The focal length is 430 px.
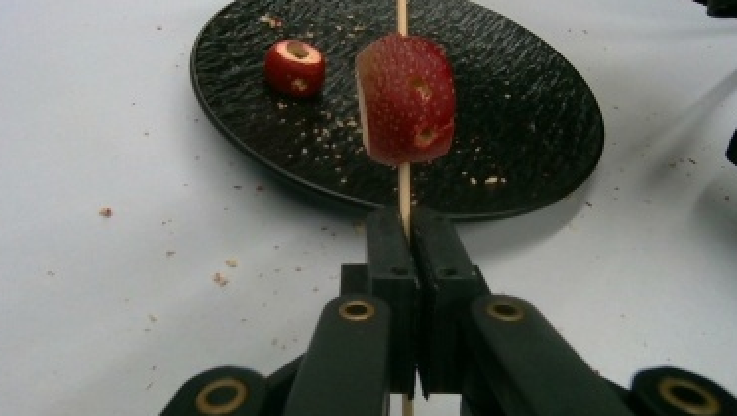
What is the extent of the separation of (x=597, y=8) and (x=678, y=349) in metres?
0.33

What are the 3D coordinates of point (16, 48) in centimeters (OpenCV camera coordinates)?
(-18.3, -8.3, 21.9)

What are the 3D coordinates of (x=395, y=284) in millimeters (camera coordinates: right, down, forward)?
(5, 14, 78)

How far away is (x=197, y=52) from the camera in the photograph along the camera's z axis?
20.2 cm

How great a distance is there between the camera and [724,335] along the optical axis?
17.1cm

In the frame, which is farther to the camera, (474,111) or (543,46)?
(543,46)

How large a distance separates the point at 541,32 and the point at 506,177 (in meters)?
0.20

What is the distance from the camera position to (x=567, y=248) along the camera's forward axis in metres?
0.19

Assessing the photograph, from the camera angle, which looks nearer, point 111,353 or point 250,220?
point 111,353

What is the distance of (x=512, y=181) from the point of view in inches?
7.37

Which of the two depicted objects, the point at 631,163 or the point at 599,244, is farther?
the point at 631,163

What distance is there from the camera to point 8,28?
0.753 ft

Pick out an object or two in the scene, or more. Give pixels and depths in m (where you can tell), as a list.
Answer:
- thin wooden skewer [401,193]
- black plate [533,129]: 0.222 m

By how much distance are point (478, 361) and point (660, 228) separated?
187 millimetres

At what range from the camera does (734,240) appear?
210 mm

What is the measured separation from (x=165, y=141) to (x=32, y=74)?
0.275 ft

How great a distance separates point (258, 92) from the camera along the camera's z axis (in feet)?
0.67

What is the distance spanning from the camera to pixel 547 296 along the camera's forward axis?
6.70 inches
